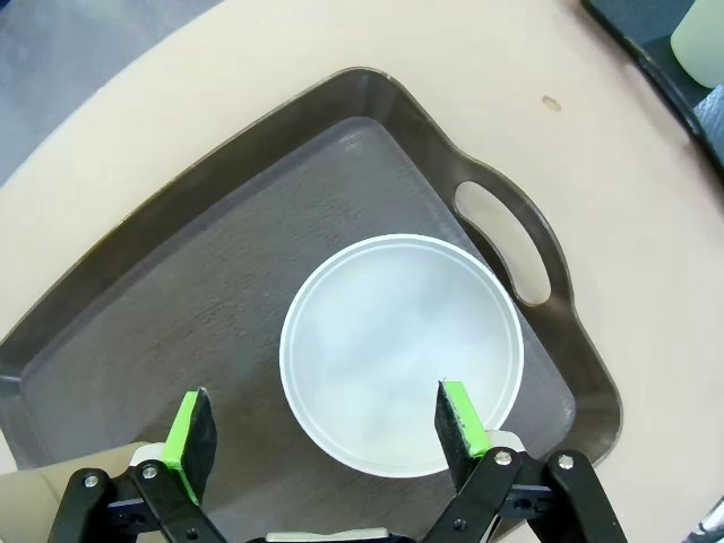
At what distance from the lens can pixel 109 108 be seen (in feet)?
0.916

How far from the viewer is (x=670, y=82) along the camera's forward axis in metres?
0.237

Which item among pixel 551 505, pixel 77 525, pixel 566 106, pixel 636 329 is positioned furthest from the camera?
pixel 566 106

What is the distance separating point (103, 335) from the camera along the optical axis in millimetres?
252

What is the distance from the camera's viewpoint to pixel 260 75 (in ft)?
0.892

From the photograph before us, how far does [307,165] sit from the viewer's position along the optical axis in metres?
0.257

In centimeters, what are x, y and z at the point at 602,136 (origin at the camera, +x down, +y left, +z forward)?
(-10.6, -18.2, 25.0)

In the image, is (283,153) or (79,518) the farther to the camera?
(283,153)

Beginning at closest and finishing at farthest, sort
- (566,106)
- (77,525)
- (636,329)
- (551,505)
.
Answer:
(77,525) → (551,505) → (636,329) → (566,106)

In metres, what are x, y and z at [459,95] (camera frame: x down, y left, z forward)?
(-0.129, -0.074, 0.260)

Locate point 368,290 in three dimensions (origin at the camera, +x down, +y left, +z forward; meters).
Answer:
(0.005, -0.008, 0.213)

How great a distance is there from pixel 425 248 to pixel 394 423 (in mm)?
93

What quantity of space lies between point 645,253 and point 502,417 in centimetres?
17.1

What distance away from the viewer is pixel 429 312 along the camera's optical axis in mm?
221

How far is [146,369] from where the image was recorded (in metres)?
0.245

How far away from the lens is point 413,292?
0.712ft

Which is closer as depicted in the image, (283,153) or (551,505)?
(551,505)

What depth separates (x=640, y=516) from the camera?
0.703 feet

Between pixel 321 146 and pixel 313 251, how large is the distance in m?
0.071

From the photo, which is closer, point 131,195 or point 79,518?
point 79,518

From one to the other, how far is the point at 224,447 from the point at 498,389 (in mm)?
168

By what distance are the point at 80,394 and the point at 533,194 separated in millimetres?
347

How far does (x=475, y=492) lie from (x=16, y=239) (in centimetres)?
38.3
